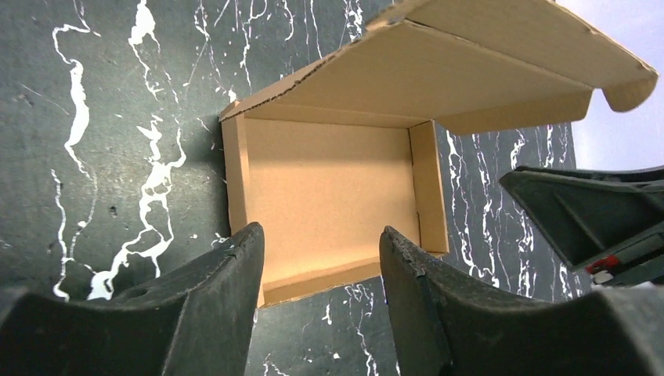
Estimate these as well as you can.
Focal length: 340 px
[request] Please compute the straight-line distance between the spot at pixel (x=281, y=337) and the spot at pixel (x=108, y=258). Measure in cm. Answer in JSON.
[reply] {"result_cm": 12.8}
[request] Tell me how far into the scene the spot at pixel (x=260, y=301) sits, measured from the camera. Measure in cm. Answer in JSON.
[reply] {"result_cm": 21.6}
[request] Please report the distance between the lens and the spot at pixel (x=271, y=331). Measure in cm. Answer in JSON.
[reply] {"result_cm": 24.4}
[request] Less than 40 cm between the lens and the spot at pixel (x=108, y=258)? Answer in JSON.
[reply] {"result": true}
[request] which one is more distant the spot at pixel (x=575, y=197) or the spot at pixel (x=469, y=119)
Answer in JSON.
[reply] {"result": "spot at pixel (x=469, y=119)"}
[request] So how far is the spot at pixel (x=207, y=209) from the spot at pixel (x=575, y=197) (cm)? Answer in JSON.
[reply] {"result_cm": 24.8}
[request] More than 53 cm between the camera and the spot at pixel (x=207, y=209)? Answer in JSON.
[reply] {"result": false}
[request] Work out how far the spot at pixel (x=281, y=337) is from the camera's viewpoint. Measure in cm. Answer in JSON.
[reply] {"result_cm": 24.9}
